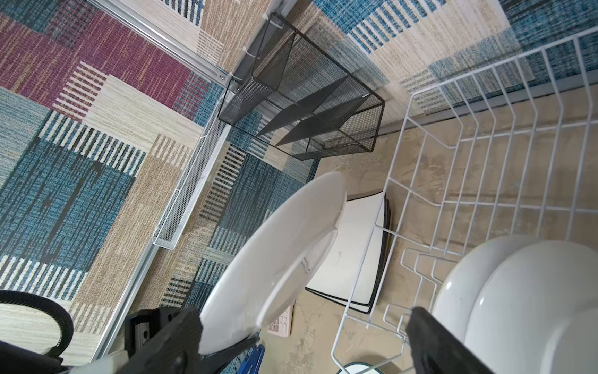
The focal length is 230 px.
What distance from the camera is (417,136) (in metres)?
0.534

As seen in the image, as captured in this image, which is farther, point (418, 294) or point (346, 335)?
point (346, 335)

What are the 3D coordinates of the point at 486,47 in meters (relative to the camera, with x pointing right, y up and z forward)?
(0.305, 0.212, 0.373)

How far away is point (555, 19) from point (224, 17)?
1.895 feet

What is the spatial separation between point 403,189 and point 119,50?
0.810 m

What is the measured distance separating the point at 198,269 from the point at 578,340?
0.797 meters

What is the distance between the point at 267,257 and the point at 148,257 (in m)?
0.650

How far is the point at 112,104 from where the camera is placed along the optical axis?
645 millimetres

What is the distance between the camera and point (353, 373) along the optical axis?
1.372ft

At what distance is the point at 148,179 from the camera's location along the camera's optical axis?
2.252 feet

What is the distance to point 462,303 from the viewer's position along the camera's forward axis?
193 mm

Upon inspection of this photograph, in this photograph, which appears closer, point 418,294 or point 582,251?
point 582,251

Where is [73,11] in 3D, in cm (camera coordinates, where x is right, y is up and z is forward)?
(-56.5, 41.2, 60.7)

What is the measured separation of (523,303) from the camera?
170 millimetres

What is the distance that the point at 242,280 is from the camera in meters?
0.165

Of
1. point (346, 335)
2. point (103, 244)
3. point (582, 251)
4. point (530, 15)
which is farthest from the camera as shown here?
point (103, 244)

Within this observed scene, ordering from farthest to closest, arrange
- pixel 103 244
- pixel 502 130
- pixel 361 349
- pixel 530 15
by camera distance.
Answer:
pixel 103 244, pixel 361 349, pixel 502 130, pixel 530 15

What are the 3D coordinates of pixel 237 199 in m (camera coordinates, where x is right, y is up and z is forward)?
(-0.210, -0.040, 0.807)

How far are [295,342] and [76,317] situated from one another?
0.564 meters

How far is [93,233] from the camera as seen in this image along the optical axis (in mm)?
626

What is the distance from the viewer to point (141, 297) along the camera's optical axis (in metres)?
0.677

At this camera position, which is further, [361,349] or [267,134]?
[267,134]

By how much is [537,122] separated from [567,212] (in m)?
0.140
